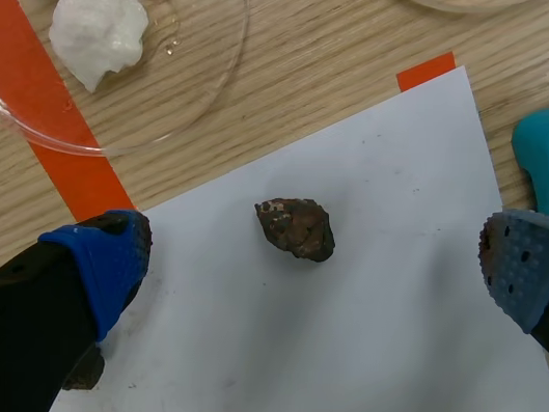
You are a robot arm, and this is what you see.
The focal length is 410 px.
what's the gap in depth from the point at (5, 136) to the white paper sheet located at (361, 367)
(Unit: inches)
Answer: 0.9 inches
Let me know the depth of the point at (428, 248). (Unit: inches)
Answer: 5.8 inches
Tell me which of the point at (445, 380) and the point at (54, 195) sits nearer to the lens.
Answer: The point at (54, 195)
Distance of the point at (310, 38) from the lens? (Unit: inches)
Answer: 5.1 inches
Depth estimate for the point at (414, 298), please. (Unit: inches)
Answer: 5.9 inches
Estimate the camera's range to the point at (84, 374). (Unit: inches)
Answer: 5.5 inches
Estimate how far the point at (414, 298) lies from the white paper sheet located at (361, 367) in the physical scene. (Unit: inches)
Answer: 1.4 inches
